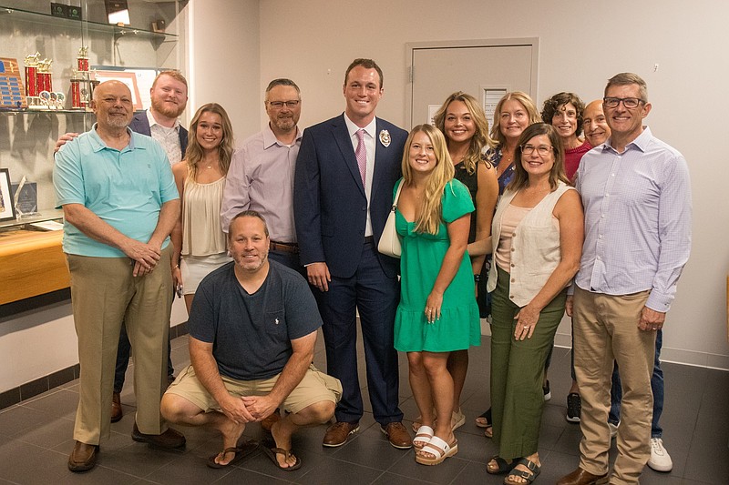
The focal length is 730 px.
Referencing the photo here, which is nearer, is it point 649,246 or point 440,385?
point 649,246

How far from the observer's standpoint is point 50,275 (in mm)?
3914

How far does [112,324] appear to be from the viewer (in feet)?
10.3

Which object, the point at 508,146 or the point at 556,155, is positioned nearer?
the point at 556,155

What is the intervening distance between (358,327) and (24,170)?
8.56ft

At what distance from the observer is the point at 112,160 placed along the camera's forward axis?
3.06m

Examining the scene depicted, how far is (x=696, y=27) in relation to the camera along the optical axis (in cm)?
440

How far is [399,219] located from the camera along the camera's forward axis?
3178mm

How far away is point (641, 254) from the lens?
2701 millimetres

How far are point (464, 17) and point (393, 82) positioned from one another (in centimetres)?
69

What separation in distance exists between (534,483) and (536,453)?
0.40 ft

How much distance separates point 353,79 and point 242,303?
1095mm

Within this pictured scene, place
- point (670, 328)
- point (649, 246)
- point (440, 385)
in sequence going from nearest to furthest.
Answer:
point (649, 246) → point (440, 385) → point (670, 328)

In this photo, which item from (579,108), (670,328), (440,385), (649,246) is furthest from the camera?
(670,328)

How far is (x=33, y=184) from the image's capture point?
4273 millimetres

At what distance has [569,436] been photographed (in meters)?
3.51

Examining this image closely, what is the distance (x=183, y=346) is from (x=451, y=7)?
9.71 ft

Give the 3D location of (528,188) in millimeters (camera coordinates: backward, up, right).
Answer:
(-2949, 217, 665)

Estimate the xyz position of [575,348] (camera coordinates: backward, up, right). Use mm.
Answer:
(-2938, -426, 850)

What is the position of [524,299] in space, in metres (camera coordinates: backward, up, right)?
(-2.91, -0.23, 0.64)

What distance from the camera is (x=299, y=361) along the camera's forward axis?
3047 millimetres

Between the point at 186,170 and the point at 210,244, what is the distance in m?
0.40

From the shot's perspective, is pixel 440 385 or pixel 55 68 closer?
pixel 440 385
